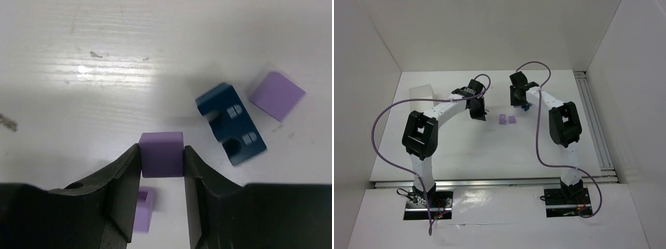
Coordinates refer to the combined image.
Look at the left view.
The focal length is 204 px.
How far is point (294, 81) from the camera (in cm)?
16.9
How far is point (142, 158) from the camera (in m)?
0.141
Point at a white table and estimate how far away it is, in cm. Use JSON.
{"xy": [78, 93], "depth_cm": 18.2}
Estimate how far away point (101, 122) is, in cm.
18.9
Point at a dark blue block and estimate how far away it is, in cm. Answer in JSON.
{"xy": [230, 124], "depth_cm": 15.2}
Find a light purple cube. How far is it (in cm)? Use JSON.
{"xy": [161, 156], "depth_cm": 13.9}
